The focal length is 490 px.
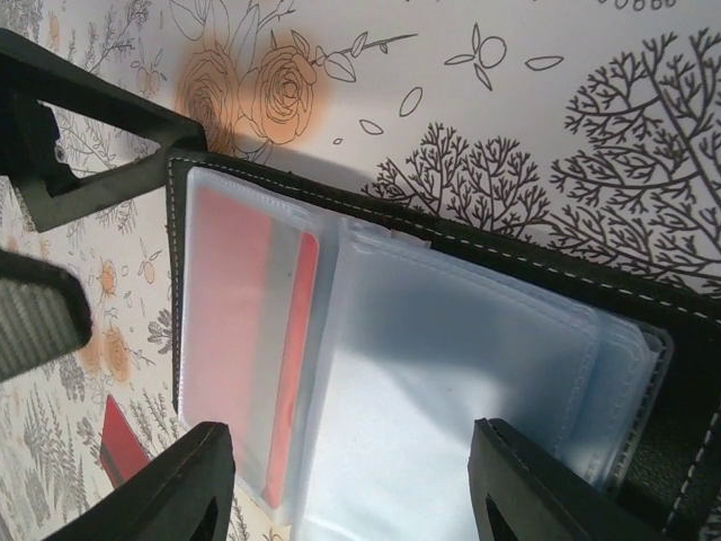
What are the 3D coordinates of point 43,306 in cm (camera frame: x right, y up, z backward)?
(-5.4, -0.6, -8.0)

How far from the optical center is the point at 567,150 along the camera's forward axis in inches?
3.40

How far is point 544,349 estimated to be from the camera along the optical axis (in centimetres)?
8.6

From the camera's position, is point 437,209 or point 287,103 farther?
point 287,103

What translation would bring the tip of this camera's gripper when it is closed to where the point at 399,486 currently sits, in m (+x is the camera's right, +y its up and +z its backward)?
(0.009, -0.015, -0.015)

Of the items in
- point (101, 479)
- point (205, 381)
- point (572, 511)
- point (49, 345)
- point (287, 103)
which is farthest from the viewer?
point (101, 479)

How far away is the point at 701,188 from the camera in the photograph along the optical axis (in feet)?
0.243

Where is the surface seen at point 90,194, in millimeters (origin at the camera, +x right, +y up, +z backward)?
(-93, 26, -164)

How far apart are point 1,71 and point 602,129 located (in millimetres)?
165

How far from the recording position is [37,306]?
80mm

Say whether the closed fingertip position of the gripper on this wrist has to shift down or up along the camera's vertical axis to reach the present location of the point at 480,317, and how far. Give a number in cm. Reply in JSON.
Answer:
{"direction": "up", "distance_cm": 2.6}

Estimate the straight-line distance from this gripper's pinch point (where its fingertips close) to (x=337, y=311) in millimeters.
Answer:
31

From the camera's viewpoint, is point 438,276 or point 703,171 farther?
point 438,276

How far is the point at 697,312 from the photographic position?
0.242 feet

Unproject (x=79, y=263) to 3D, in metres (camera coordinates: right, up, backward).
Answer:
(-0.154, 0.004, -0.260)

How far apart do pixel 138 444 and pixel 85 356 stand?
72 mm

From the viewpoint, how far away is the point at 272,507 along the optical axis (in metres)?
0.141

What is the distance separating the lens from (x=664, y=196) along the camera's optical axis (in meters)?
0.077

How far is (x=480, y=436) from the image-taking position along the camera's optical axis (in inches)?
3.55

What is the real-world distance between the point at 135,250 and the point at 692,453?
0.205 m

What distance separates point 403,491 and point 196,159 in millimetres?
113

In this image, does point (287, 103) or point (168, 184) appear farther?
point (168, 184)

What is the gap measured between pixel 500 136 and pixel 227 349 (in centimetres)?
9.8

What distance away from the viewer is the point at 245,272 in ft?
0.435

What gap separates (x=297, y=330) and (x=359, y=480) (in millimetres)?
40

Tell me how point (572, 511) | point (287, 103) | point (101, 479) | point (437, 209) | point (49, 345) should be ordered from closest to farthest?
point (572, 511)
point (49, 345)
point (437, 209)
point (287, 103)
point (101, 479)

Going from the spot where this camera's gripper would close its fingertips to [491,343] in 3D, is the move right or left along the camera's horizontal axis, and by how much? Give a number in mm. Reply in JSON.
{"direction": "right", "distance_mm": 25}
